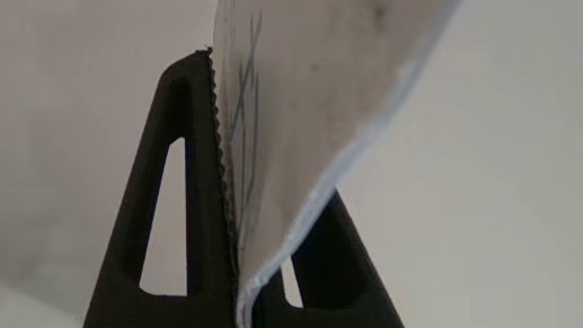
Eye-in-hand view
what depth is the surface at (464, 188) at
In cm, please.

34.8

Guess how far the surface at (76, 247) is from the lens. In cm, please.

65.0

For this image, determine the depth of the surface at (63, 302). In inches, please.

34.4

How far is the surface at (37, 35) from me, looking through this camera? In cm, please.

33.9

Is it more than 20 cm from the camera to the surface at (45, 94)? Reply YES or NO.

YES

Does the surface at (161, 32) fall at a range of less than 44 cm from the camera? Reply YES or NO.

YES

